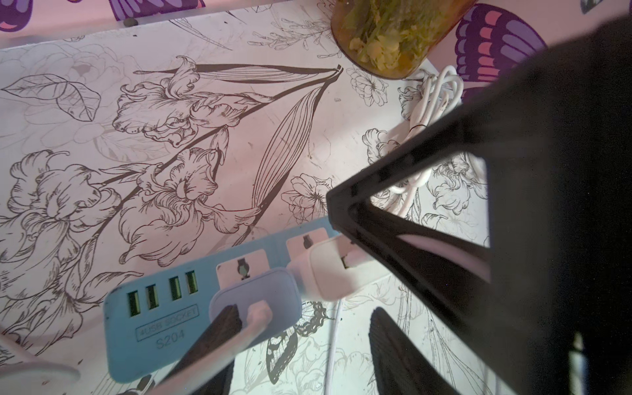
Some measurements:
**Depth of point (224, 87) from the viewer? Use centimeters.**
about 23.0 cm

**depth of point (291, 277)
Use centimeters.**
about 11.5 cm

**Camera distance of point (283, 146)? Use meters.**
about 0.226 m

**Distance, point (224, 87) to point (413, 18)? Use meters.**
about 0.218 m

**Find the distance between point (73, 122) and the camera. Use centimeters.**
about 17.9 cm

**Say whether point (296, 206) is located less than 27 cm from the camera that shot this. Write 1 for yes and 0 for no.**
1

